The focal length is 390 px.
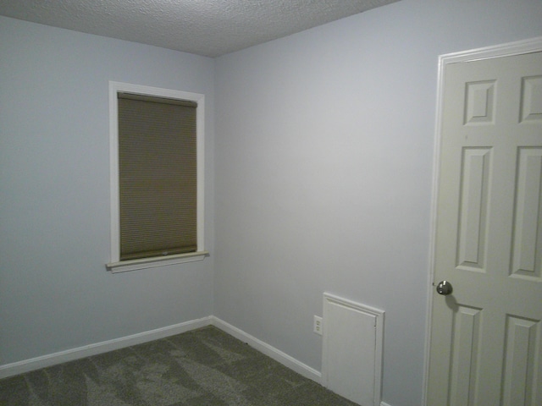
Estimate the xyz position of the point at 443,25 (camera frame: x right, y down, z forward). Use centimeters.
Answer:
(88, -91, 201)

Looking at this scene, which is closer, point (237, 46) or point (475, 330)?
point (475, 330)

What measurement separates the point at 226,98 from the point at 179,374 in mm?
2292

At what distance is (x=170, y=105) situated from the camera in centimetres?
337

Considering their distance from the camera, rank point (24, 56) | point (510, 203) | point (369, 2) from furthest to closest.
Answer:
point (24, 56) → point (369, 2) → point (510, 203)

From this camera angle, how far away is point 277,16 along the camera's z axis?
2.50m

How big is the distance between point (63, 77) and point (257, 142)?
150 centimetres

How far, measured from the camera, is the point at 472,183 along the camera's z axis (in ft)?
6.37

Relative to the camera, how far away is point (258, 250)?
128 inches

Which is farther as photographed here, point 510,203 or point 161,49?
point 161,49

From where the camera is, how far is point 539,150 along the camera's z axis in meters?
1.74

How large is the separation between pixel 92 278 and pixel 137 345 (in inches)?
27.5

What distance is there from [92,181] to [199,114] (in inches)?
43.4

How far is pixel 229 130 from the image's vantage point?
11.5ft

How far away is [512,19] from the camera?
1774 mm

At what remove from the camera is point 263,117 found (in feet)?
10.3

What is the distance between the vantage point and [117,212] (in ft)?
10.3

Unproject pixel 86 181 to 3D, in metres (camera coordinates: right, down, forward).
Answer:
(-1.41, -0.16, 3.00)

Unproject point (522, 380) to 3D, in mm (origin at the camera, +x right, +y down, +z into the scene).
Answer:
(1171, 825, 1825)

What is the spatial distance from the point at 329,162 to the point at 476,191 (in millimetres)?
960

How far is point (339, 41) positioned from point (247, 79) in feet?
3.17

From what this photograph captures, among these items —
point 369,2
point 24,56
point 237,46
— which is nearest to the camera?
point 369,2

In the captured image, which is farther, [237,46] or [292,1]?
[237,46]
